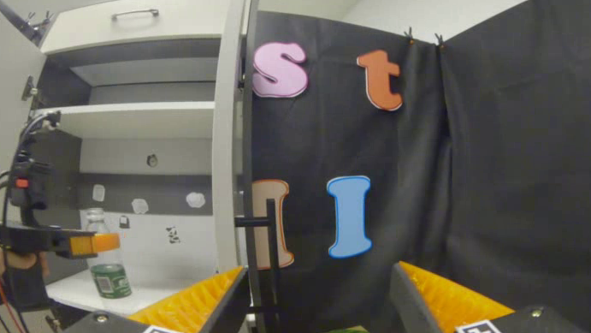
<question>Could you work out the distance between the spot at pixel (306,245) and the spot at pixel (181,3) (inches)?</question>
<answer>32.4 in.</answer>
<question>Tell me the distance from the viewpoint to the spot at pixel (453,199). Give it in inches.</question>
<answer>36.6 in.</answer>
<question>Depth reading at the spot at pixel (393,315) (inches)?</question>
<answer>35.8 in.</answer>
<question>How far is the spot at pixel (388,104) located from the spot at pixel (393,315) (inches)?</question>
<answer>37.2 in.</answer>
<question>The spot at pixel (453,199) to the spot at pixel (397,228), how far (inches)?</question>
<answer>10.6 in.</answer>
